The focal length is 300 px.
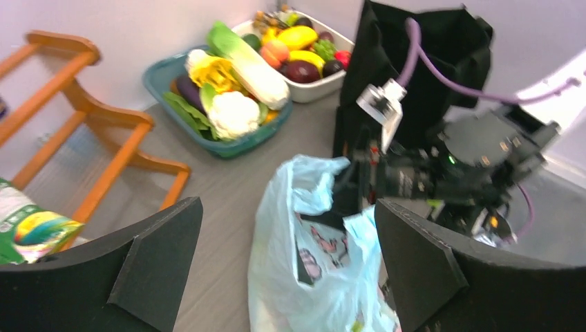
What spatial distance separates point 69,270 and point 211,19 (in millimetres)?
898

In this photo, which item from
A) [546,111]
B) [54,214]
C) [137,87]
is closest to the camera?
[546,111]

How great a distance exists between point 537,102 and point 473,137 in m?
0.132

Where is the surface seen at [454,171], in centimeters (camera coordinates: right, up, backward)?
(15.9, -0.4, -29.3)

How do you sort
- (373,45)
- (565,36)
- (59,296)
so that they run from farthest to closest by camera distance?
(565,36), (373,45), (59,296)

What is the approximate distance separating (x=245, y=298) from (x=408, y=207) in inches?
14.96

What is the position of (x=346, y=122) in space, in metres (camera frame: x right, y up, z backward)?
(0.117, 0.096, -0.655)

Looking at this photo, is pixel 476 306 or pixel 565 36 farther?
pixel 565 36

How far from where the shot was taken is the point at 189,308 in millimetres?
498

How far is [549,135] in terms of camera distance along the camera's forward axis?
1.059ft

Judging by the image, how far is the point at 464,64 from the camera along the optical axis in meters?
0.455

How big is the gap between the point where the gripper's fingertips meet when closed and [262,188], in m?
0.505

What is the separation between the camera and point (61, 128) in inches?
20.14

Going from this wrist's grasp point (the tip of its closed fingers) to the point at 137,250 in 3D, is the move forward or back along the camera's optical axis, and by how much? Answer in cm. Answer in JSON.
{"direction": "back", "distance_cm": 6.2}

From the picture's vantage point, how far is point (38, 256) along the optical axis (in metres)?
0.364

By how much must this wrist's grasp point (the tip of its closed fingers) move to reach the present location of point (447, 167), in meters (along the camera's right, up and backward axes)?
(0.159, 0.017, -0.150)

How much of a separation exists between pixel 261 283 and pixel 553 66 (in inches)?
29.36

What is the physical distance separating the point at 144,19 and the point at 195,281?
59.4 cm

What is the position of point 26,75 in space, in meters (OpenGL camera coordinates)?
(-0.367, 0.125, -0.407)

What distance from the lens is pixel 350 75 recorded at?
1.917 feet

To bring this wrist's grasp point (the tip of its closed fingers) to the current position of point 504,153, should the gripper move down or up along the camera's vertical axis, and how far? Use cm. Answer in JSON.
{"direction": "up", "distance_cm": 3.0}

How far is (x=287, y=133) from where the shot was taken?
2.465 ft

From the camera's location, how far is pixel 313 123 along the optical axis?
0.777m

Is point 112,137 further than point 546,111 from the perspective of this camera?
Yes

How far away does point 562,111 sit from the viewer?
0.330 m

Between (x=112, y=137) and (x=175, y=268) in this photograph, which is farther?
(x=112, y=137)

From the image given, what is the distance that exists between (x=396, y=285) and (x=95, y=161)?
713mm
